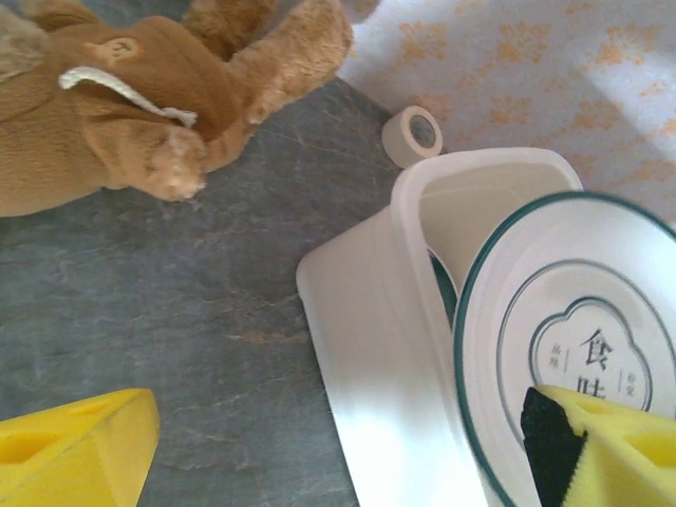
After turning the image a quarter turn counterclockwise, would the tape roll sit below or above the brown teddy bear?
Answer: above
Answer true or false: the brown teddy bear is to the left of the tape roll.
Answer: true
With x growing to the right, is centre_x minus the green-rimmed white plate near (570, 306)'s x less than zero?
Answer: yes
